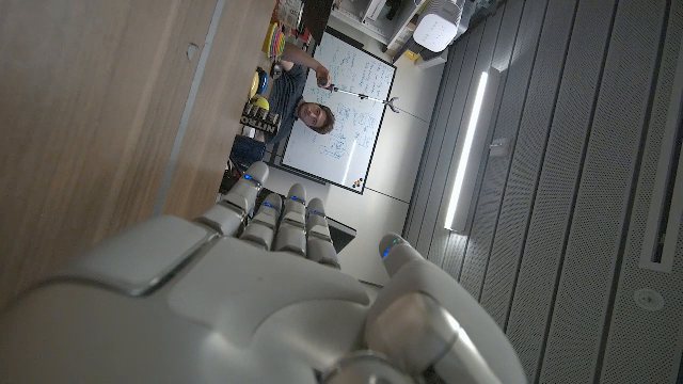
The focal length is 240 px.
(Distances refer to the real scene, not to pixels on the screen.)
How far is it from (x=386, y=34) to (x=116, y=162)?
8.656ft

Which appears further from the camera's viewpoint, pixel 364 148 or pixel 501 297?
pixel 364 148

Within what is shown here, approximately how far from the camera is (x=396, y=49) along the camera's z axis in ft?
7.899

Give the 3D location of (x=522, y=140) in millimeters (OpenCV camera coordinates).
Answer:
(1210, -347, 1543)

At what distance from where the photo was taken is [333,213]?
2.365 metres

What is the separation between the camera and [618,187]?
104.9cm

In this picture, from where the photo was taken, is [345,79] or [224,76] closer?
[224,76]

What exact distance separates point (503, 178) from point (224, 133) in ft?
5.818

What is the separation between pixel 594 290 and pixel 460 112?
1.601m

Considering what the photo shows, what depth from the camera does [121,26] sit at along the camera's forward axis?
0.149 metres

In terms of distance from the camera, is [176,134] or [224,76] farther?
[224,76]

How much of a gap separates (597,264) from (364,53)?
6.654 feet

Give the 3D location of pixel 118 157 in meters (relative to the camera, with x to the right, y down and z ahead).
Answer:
(-0.166, -0.029, 0.180)

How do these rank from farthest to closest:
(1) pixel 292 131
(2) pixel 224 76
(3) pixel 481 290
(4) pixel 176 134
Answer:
(1) pixel 292 131, (3) pixel 481 290, (2) pixel 224 76, (4) pixel 176 134

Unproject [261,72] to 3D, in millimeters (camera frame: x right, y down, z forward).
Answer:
(-254, -394, 801)

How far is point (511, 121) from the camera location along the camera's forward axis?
165.8 cm

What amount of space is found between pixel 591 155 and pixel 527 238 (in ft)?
1.577

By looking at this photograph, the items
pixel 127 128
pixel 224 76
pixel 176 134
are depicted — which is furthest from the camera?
pixel 224 76

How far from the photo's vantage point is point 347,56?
208.0 cm

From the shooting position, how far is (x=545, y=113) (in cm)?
144.4

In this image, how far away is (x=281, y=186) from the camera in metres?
2.153

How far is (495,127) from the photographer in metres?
1.776

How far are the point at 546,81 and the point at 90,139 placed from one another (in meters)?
2.094
